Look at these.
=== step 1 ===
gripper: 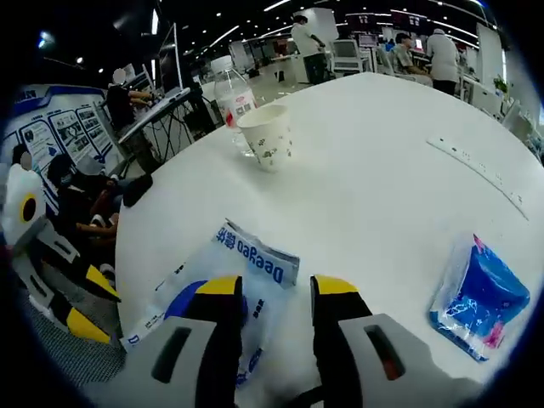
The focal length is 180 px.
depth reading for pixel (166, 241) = 21.2 centimetres
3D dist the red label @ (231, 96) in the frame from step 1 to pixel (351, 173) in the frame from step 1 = 19.4 centimetres
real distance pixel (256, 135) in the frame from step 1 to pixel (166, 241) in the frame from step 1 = 18.4 centimetres
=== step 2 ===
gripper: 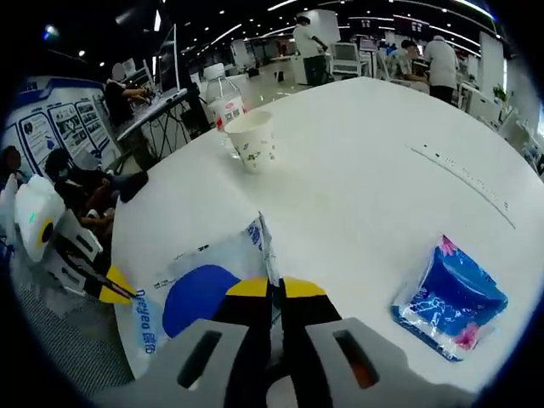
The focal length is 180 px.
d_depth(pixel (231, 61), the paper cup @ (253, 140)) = 382.2 centimetres
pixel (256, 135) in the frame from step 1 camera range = 20.4 centimetres
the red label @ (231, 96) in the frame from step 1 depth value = 21.8 centimetres
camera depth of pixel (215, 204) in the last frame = 25.0 centimetres
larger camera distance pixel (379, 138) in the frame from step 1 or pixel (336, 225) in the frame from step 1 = pixel (379, 138) in the frame from step 1
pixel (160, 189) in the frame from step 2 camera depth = 31.9 centimetres
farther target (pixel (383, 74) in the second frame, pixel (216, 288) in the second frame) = pixel (383, 74) in the second frame
